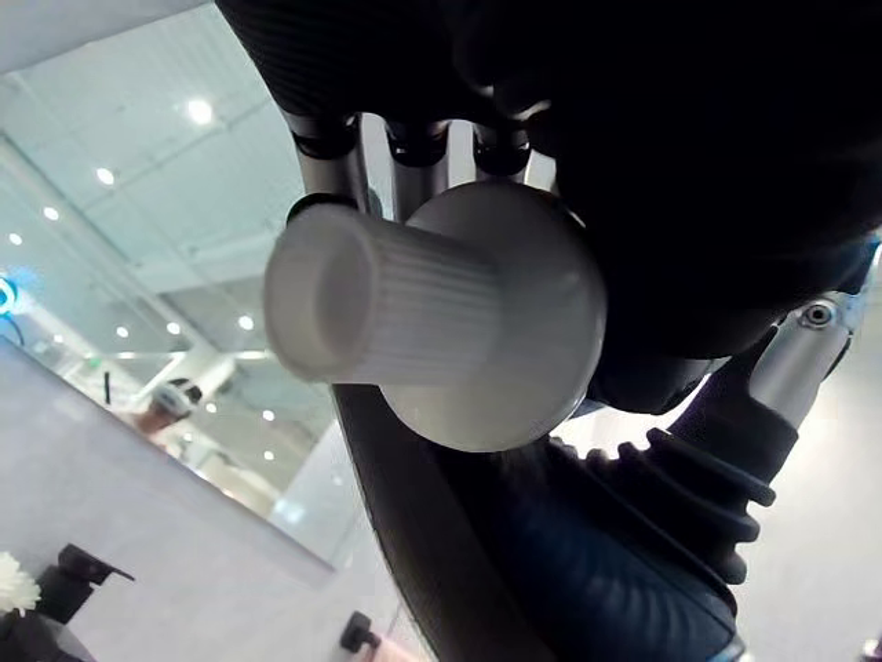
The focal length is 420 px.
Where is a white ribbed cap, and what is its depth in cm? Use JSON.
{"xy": [375, 302], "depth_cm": 5.2}
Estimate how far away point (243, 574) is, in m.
0.613
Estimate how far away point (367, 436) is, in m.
0.091
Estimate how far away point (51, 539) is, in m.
0.437
